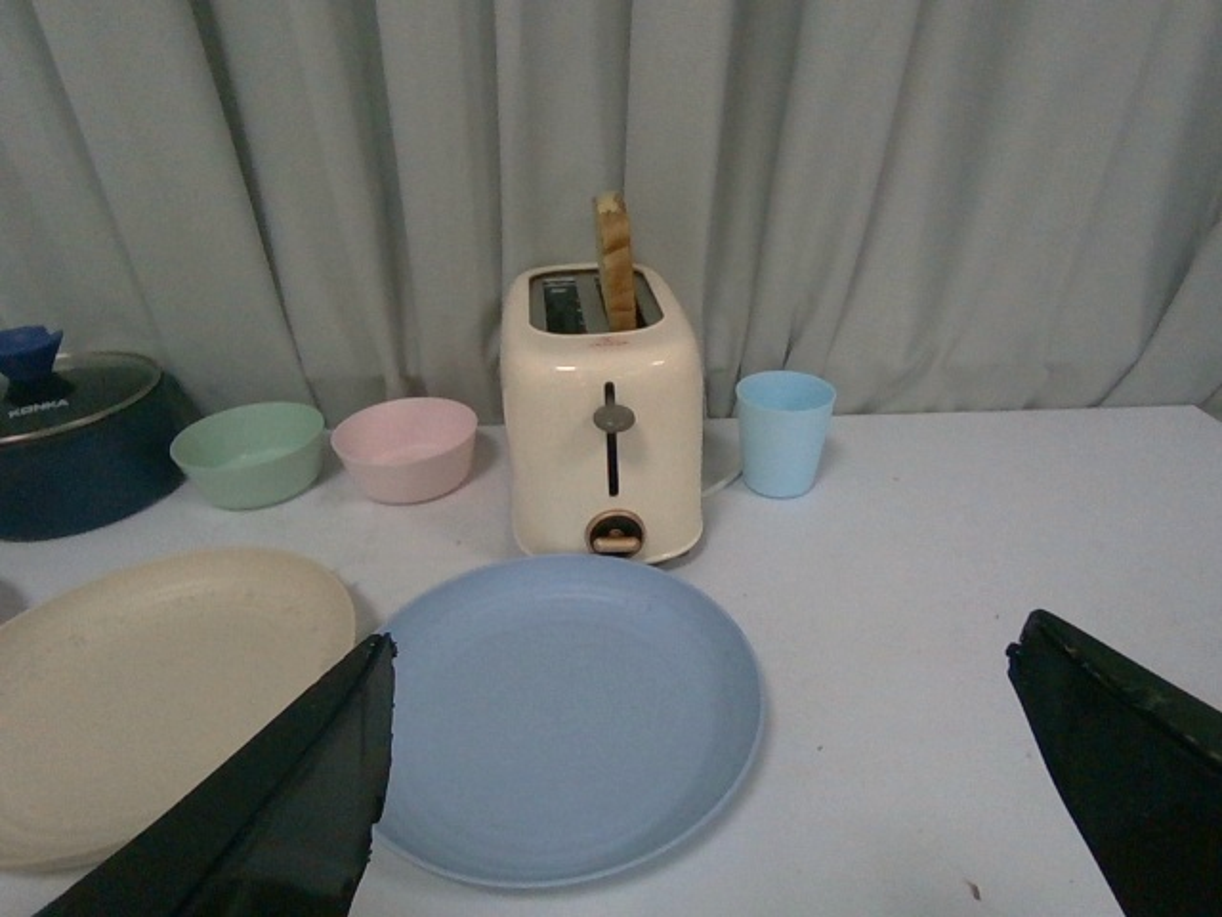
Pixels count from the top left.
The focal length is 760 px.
To drag the pink bowl located at 409,440 toward the middle of the image, which side of it do you hold, right or left?
Right
If the dark pot located at 86,430 gets towed away from the middle of the image, which side goes last, left or right?
Right
